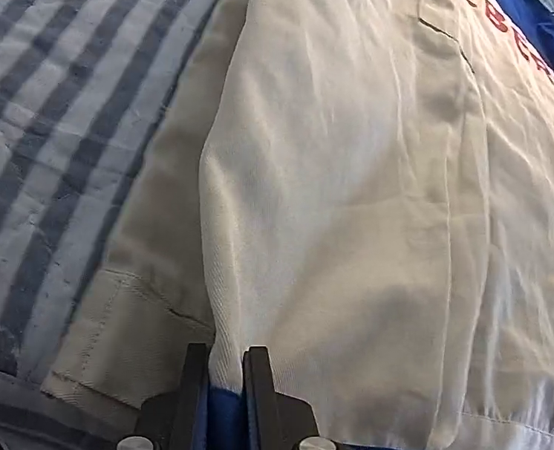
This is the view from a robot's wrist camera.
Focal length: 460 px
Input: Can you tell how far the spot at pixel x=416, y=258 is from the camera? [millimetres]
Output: 202 mm
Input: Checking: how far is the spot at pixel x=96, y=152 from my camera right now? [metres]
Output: 0.175 m
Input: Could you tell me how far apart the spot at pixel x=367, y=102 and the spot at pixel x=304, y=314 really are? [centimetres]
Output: 12.7 cm
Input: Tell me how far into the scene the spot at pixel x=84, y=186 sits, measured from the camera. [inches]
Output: 6.6 in
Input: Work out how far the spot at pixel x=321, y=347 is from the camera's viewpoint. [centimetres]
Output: 16.2 cm
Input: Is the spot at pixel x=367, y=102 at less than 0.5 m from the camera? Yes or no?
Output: yes
